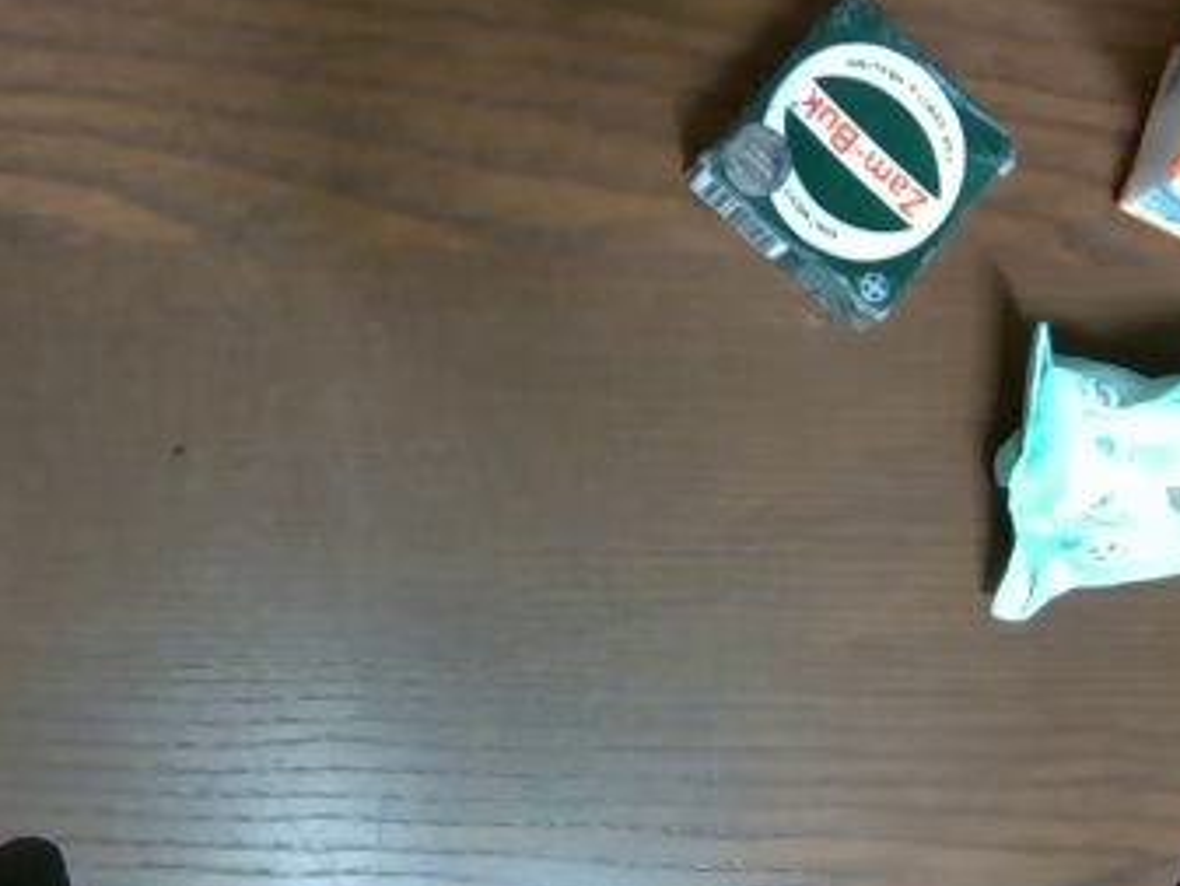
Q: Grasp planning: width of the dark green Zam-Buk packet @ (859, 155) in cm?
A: It measures about 6.2 centimetres.
